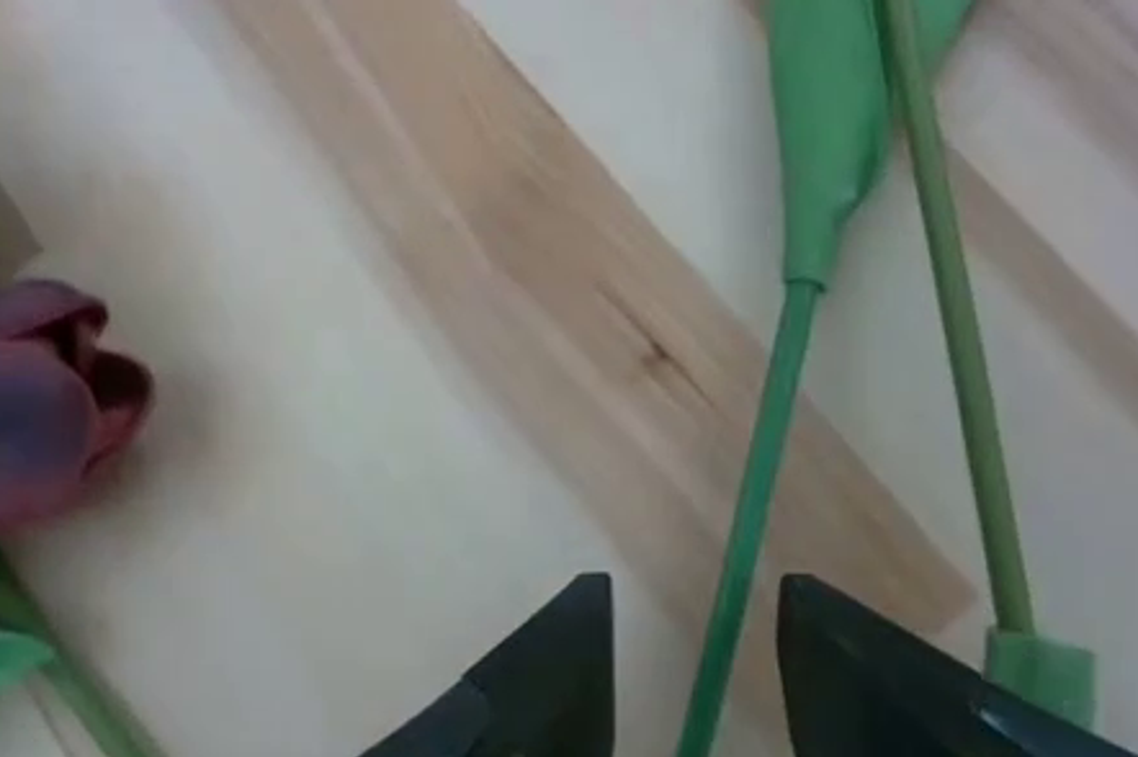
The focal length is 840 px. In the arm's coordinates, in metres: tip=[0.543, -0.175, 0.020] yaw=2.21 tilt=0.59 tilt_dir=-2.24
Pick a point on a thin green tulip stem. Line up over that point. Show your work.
Thin green tulip stem: pixel (719, 619)
Spot straight below the gripper: (705, 621)
Gap right in the image ≈ 0.002 m
Gap up in the image ≈ 0.001 m
Image right, in the arm's axes = (cos(yaw), sin(yaw)) = (cos(2.21), sin(2.21)) = (-0.597, 0.803)
Image up, in the arm's axes = (-sin(yaw), cos(yaw)) = (-0.803, -0.597)
Move = gap right · image right + gap up · image up = 0.002 · (-0.597, 0.803) + 0.001 · (-0.803, -0.597) = (-0.002, 0.001) m
New position = tip + move = (0.543, -0.175) + (-0.002, 0.001) = (0.541, -0.174) m
Length of the move = √((-0.002)² + 0.001²) = 0.002 m
Lined up to begin with (within 0.02 m)? 0.002 < 0.02, so yes
